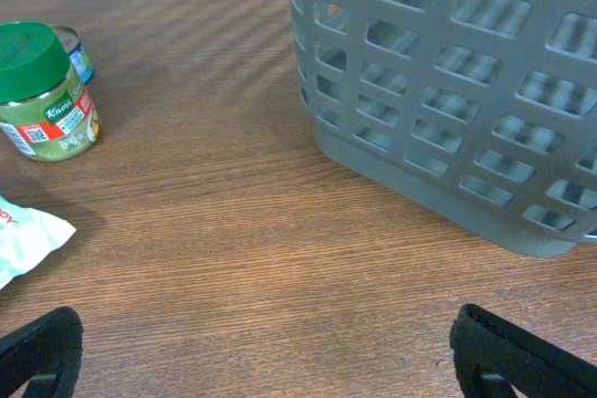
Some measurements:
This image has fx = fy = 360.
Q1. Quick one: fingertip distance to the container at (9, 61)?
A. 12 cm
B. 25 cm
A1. B.

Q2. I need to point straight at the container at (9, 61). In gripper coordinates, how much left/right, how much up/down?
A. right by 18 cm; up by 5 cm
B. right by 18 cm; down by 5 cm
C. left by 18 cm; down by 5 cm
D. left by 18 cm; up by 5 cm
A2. D.

